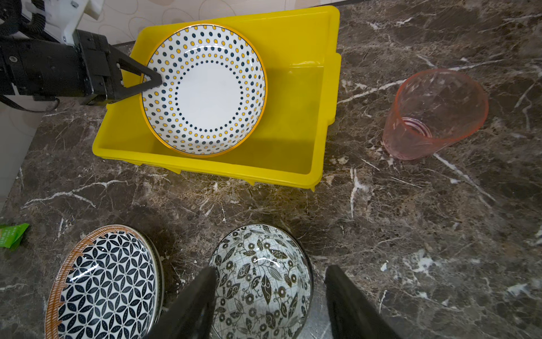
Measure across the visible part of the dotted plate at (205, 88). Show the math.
True span ≈ 18.1 cm
Opposite edges: (163, 81), (265, 102)
Span in pixels = sqrt((265 - 163)^2 + (102 - 81)^2) = 104 px
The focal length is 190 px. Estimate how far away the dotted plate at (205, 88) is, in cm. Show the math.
Depth = focal length * true span / span in pixels = 190 * 18.1 / 104 = 33.1 cm
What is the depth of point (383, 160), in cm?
28.7
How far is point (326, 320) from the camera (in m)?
0.251
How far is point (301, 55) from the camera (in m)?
0.334
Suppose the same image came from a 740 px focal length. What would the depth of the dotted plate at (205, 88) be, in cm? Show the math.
Depth = focal length * true span / span in pixels = 740 * 18.1 / 104 = 128.8 cm
